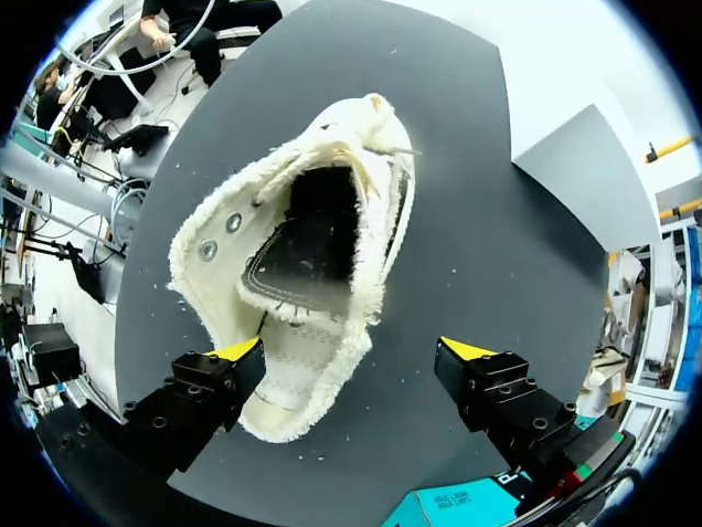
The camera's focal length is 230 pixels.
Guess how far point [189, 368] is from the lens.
Its depth is about 6.3 centimetres.

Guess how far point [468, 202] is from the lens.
Its depth is about 19.8 centimetres.

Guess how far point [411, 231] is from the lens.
Its depth is about 19.0 centimetres.

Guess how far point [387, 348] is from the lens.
Its depth is about 18.0 centimetres.

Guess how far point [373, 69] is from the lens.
Its depth is about 20.7 centimetres.

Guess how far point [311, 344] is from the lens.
Its depth is about 16.5 centimetres.

